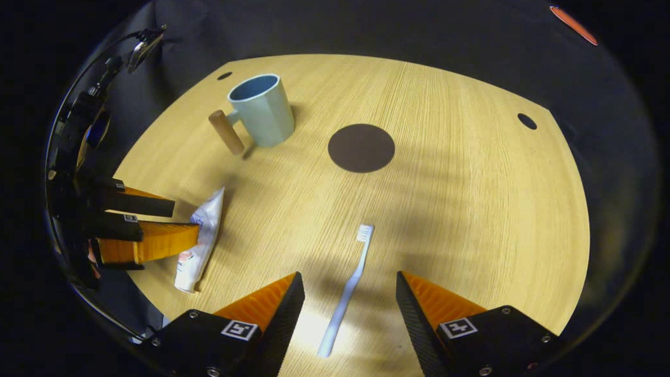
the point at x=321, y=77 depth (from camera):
36.3 cm
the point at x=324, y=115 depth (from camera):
28.3 cm
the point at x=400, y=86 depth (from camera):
31.5 cm
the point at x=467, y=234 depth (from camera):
17.3 cm
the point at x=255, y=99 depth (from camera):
19.3 cm
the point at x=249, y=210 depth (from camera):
21.7 cm
